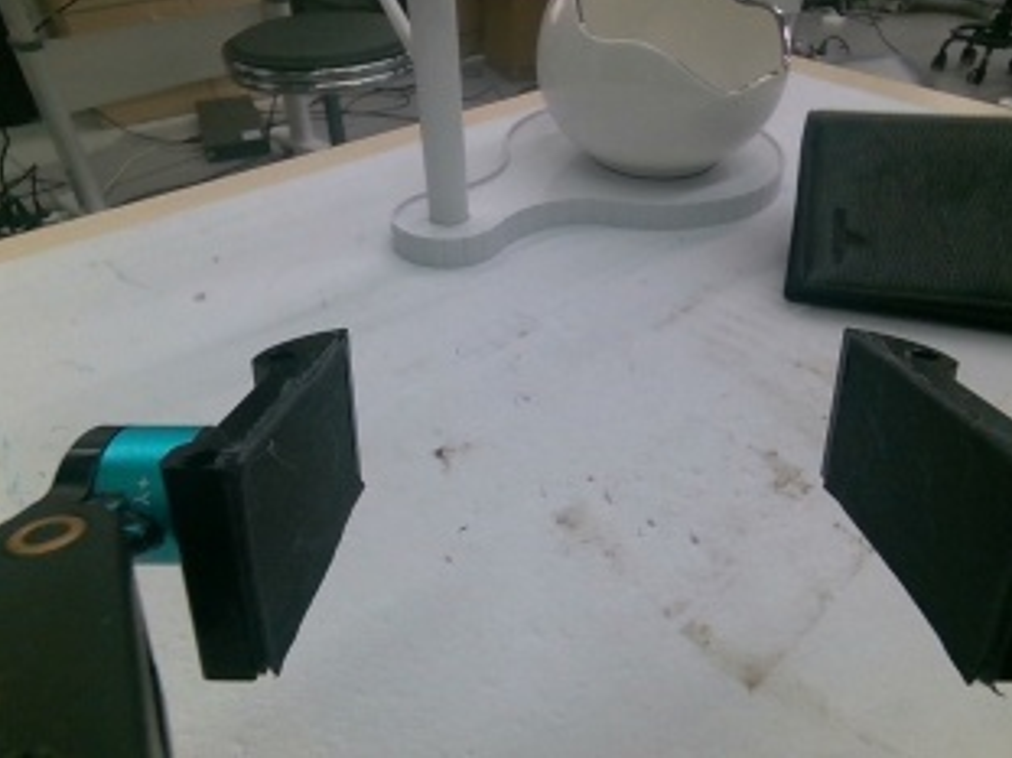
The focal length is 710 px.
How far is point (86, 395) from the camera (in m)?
0.27
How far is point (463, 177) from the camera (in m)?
0.34
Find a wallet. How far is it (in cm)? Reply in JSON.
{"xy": [1003, 222], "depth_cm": 30.3}
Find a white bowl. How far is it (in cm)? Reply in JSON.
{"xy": [662, 63], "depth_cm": 32.8}
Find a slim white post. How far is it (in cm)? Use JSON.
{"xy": [440, 105], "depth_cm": 31.7}
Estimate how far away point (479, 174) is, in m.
0.40
